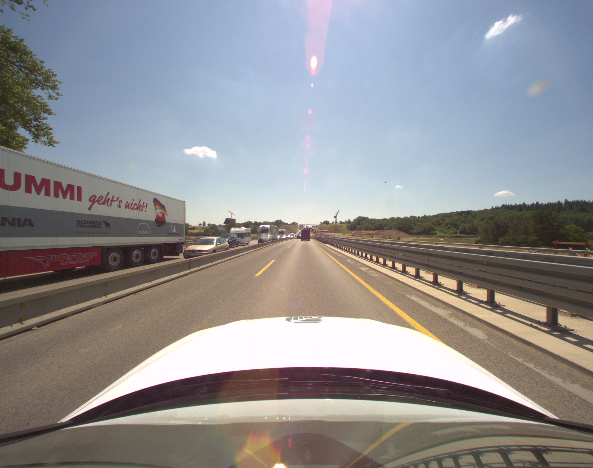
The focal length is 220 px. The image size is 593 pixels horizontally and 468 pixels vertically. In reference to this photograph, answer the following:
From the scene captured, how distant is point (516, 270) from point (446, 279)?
11.4 feet

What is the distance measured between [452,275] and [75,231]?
12.1 metres

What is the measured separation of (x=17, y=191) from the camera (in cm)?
644

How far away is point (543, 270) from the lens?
339 centimetres

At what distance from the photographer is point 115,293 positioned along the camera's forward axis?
539 centimetres

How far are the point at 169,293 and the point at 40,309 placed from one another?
236 cm

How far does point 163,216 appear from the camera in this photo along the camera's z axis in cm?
1305

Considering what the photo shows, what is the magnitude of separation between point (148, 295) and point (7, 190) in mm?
5035

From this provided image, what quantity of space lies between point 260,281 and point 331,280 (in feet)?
7.72

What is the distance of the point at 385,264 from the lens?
1039cm

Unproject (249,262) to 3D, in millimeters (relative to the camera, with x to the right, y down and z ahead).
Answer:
(-2839, 1648, 12409)

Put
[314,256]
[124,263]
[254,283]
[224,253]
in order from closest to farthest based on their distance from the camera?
[254,283] → [124,263] → [224,253] → [314,256]

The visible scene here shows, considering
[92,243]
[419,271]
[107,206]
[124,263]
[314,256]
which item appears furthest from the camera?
[314,256]

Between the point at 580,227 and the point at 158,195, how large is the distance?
114 meters

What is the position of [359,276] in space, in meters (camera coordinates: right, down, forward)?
(2.15, 1.55, 8.03)

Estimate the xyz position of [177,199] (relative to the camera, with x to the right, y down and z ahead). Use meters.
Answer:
(-8.05, -2.14, 14.46)

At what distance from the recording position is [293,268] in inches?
393

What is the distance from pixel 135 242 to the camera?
10.8 metres

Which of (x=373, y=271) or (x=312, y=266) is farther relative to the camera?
(x=312, y=266)

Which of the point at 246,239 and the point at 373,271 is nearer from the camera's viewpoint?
the point at 373,271

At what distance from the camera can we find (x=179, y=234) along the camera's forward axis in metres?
14.6

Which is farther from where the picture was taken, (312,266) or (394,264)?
(312,266)

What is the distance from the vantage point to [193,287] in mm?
6556
